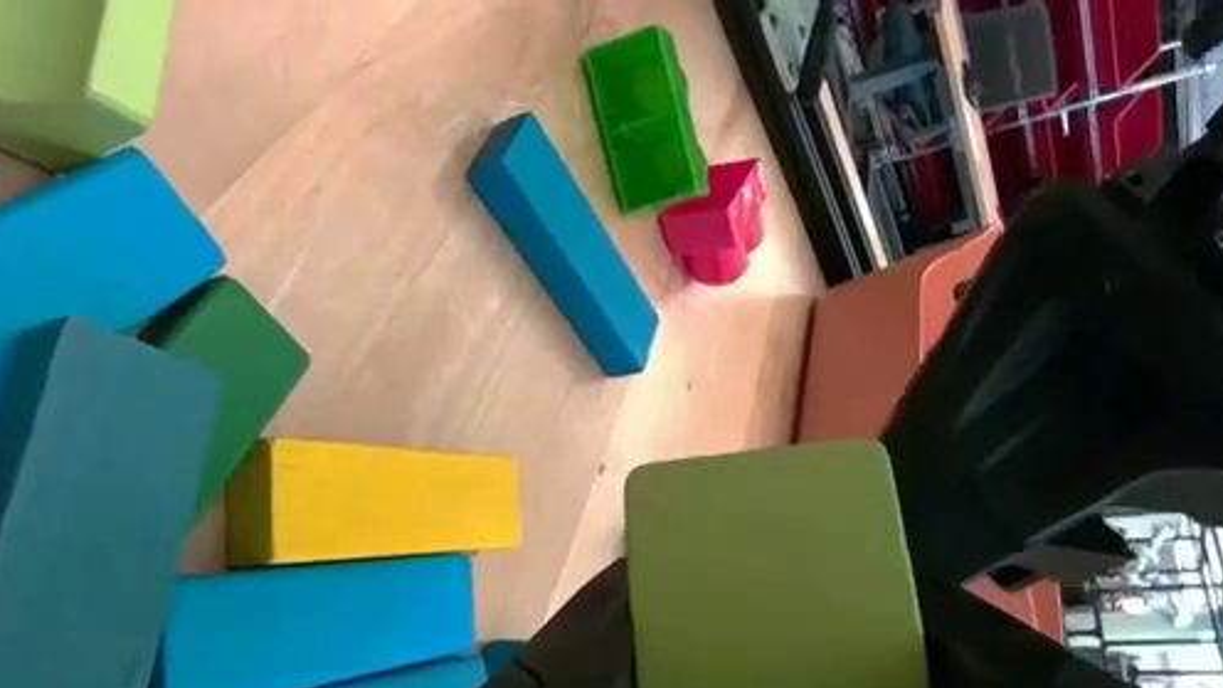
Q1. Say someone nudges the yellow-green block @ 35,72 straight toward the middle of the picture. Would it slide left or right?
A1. right

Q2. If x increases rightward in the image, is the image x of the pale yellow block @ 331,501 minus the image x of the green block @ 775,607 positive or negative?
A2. negative

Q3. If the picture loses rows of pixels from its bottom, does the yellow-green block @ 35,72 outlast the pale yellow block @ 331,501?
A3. yes

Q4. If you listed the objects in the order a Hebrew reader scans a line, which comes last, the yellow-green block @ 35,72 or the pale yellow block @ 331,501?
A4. the yellow-green block

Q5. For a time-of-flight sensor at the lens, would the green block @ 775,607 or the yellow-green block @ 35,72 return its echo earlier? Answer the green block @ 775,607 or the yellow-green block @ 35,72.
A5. the green block

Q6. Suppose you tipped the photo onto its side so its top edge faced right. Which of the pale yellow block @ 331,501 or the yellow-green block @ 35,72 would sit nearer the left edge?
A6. the pale yellow block

